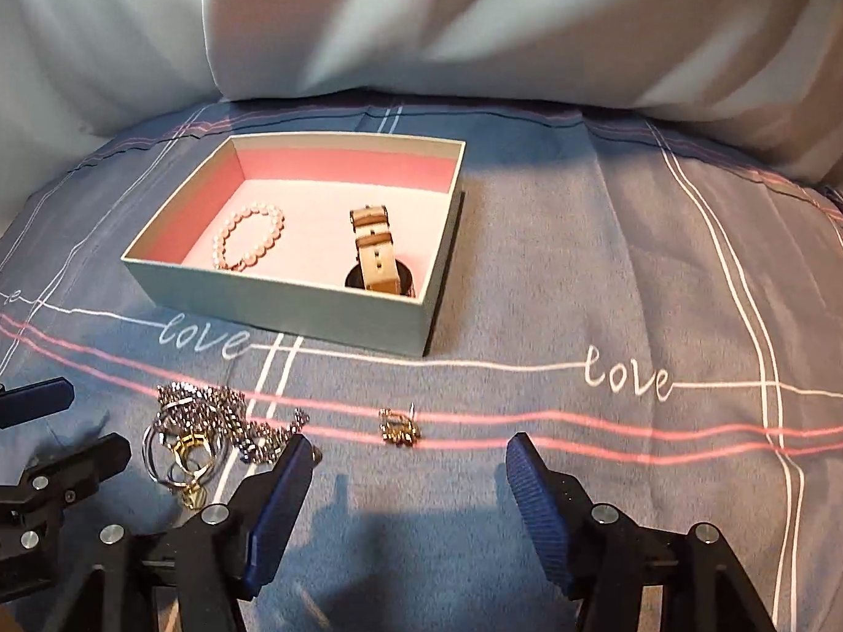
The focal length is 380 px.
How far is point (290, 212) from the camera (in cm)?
27.3
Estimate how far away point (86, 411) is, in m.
0.179
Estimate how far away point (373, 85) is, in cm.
33.2
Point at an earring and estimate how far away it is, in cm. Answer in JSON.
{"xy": [399, 427], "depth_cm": 17.8}
